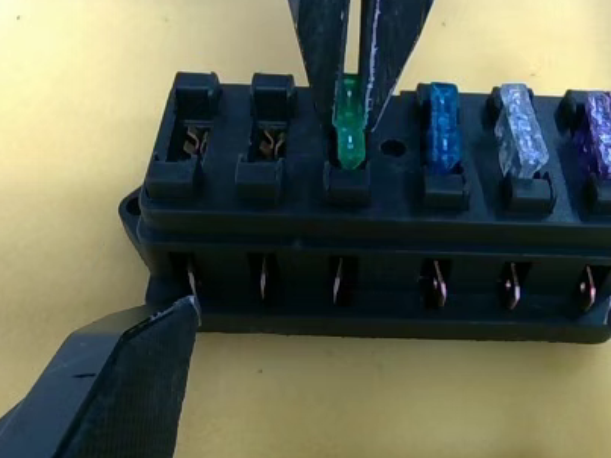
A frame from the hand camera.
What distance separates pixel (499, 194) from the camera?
10.6cm.
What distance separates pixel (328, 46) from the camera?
10.7cm.
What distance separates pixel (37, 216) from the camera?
14.1cm.
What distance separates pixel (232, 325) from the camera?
11.8cm.
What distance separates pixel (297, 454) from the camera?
10.8cm.
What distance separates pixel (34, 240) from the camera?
13.7cm.
